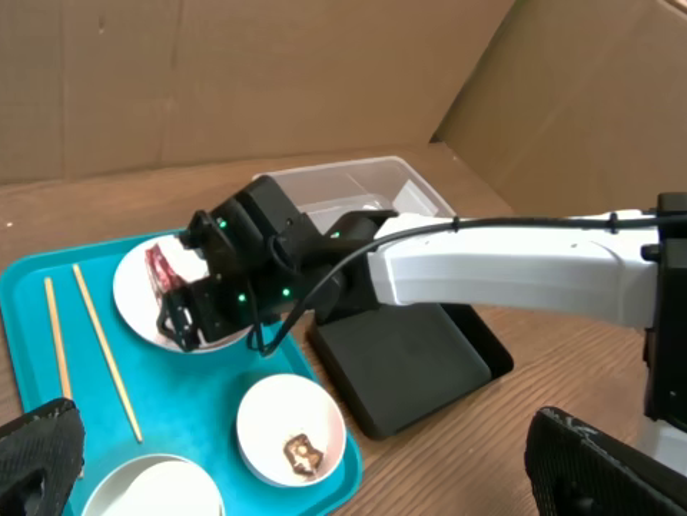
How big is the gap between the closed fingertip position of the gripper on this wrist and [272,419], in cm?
45.1

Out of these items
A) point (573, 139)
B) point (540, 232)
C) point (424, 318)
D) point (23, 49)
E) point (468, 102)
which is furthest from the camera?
point (468, 102)

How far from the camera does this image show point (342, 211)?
833 mm

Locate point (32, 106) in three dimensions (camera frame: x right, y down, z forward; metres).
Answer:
(-0.391, -0.190, 0.550)

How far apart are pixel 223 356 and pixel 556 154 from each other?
79.2 cm

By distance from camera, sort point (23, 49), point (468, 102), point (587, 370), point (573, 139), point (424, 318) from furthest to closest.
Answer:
point (468, 102) > point (573, 139) > point (587, 370) > point (424, 318) > point (23, 49)

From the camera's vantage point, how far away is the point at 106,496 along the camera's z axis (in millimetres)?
387

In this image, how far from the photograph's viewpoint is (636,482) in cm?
6.9

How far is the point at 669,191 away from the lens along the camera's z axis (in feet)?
2.822

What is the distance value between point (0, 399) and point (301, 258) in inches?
13.37

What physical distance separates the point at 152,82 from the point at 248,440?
485 mm

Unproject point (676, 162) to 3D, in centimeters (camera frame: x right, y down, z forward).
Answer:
(57.2, -16.4, 84.3)

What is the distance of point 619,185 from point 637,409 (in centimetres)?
40.4

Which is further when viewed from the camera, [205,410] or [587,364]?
[587,364]

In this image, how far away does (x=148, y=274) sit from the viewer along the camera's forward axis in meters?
0.582

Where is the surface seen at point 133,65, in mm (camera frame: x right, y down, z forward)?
(-275, -253, 587)

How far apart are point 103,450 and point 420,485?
35.5cm

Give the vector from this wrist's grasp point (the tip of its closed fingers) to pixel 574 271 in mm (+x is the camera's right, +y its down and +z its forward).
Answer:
(153, -25, 207)

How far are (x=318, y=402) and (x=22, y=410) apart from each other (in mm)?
307

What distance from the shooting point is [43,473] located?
77 millimetres

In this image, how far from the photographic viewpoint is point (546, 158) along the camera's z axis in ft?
3.288

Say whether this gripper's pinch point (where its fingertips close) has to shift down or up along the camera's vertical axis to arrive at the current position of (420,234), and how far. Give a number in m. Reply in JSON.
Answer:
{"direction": "up", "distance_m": 0.052}

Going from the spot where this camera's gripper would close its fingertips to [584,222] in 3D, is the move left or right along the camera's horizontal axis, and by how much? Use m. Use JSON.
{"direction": "right", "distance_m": 0.168}

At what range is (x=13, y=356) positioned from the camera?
17.78 inches

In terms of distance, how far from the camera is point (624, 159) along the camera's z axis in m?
0.896

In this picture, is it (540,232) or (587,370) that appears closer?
(540,232)
